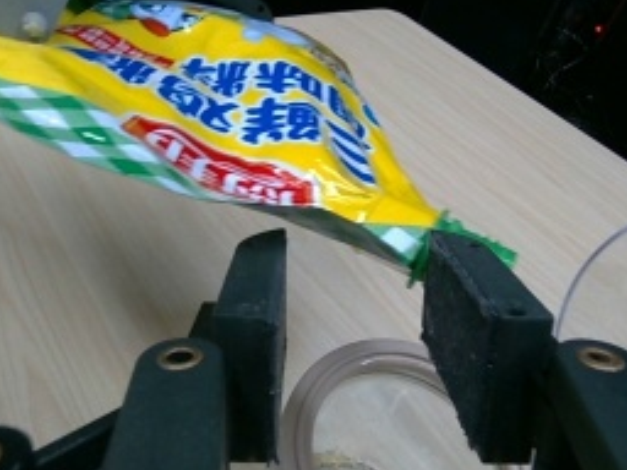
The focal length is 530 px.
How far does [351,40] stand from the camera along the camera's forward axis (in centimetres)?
58.7

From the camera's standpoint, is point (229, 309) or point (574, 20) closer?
point (229, 309)

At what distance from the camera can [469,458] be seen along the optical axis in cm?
26.0

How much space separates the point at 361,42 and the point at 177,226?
35.3 centimetres

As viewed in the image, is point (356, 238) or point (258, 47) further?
point (258, 47)

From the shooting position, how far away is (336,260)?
338 millimetres

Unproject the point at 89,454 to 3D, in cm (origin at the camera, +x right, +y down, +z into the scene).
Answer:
(-2.8, 2.7, 6.5)

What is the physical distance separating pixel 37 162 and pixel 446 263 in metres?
0.33

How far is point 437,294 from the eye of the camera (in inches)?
3.70

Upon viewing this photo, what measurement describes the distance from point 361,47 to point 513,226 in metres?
0.28

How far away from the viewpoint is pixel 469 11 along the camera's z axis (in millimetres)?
1664

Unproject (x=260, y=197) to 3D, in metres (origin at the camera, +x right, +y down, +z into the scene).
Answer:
(-0.011, -0.008, 0.115)

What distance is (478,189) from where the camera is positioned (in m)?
0.43

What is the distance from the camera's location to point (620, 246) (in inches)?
5.97

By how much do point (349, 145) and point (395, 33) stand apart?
1.757 ft

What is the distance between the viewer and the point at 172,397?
0.06 meters

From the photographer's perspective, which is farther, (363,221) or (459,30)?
(459,30)

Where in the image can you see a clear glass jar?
(393, 461)
